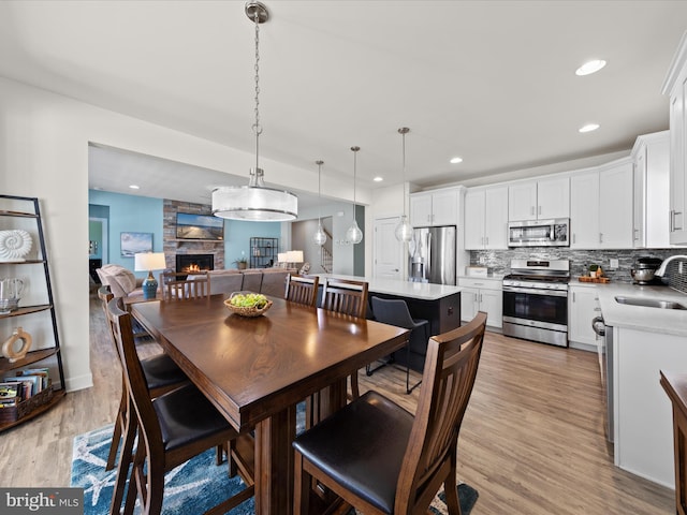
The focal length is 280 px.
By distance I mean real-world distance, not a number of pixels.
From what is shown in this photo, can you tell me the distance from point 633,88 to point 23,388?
17.3 ft

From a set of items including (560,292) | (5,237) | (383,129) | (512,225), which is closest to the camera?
(5,237)

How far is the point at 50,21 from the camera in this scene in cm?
163

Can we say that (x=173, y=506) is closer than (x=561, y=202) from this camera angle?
Yes

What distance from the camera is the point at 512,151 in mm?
3682

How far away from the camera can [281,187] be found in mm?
4191

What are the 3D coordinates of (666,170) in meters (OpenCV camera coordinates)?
(3.07, -0.83, 2.67)

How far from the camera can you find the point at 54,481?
1.52m

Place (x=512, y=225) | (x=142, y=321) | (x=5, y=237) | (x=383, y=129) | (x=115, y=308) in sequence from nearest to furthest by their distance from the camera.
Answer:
(x=115, y=308), (x=142, y=321), (x=5, y=237), (x=383, y=129), (x=512, y=225)

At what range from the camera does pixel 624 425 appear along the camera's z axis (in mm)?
1622

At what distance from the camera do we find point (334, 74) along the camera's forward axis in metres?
2.10

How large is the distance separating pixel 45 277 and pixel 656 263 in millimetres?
6175

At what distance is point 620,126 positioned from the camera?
2.93 metres

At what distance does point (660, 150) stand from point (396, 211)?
342 centimetres

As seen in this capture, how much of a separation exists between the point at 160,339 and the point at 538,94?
10.7 feet

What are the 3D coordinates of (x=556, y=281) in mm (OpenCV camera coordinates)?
(2895, 328, 3803)

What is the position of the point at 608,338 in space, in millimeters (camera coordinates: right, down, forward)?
(1684, 516, 1781)

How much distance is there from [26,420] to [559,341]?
532 cm

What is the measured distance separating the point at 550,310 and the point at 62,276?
5.31 m

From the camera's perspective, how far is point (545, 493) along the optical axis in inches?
57.6

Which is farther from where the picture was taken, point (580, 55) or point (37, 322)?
point (37, 322)

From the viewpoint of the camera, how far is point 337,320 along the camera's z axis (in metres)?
1.76

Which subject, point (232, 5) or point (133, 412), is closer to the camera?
point (133, 412)
